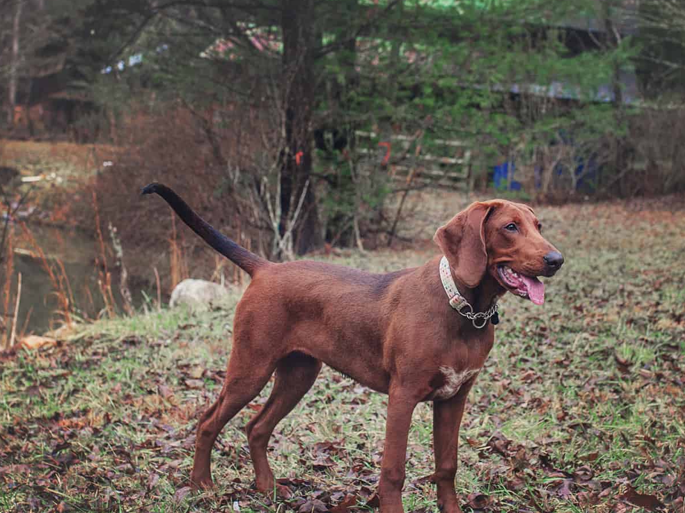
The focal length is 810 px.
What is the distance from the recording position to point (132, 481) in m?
4.84

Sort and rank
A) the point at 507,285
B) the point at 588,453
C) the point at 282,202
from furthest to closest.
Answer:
the point at 282,202, the point at 588,453, the point at 507,285

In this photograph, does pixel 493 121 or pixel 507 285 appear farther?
pixel 493 121

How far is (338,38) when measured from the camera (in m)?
12.9

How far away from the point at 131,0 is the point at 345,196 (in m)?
4.59

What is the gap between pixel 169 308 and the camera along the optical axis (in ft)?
32.5

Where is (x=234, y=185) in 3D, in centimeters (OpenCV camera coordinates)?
(-164, -107, 1236)

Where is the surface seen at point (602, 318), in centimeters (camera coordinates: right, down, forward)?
(267, 63, 817)

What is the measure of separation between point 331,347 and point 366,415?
6.50 feet

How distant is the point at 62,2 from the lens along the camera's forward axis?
30.5 metres

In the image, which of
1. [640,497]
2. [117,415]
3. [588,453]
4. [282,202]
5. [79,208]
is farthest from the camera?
[79,208]

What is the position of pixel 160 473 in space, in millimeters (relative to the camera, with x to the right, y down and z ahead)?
(-1087, 1304, 4876)

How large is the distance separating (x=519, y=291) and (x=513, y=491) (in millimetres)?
1599

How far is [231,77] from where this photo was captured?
13139 millimetres

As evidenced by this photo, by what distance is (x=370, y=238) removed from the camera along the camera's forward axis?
15.1 m

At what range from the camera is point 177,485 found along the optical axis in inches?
186

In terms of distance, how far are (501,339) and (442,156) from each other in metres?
7.60

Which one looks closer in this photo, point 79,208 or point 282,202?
point 282,202

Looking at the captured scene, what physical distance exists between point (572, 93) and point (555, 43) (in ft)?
20.6

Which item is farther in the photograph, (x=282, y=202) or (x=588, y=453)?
(x=282, y=202)

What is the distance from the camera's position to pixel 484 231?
3.51 metres

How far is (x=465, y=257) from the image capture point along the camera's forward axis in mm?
3493

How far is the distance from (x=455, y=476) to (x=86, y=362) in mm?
4504
